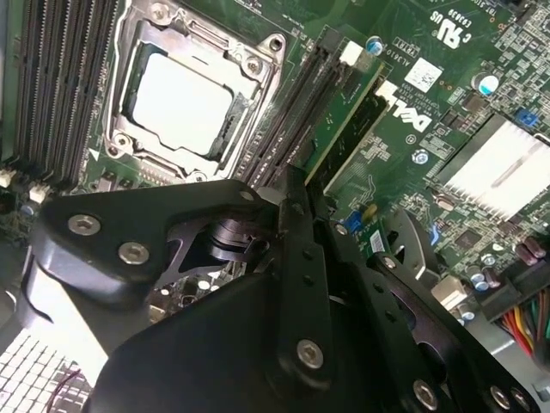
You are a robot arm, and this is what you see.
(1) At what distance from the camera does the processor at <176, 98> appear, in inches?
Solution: 6.6 inches
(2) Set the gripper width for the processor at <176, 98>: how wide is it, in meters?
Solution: 0.044 meters
